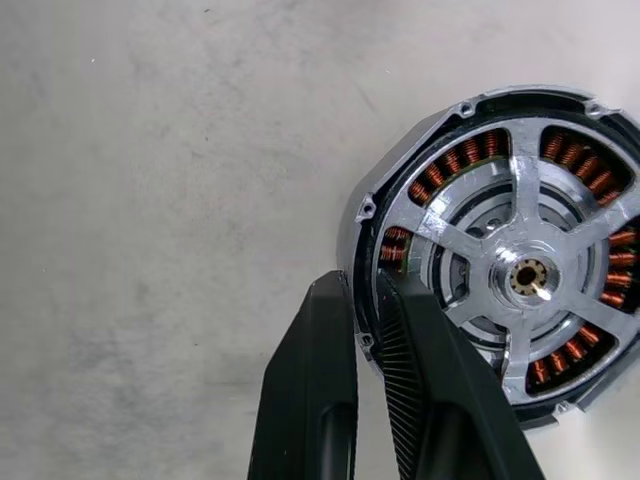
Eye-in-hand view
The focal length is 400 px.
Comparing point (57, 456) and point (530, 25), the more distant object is point (530, 25).
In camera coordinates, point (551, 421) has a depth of 10.2 centimeters.
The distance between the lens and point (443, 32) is 13.1 centimeters.
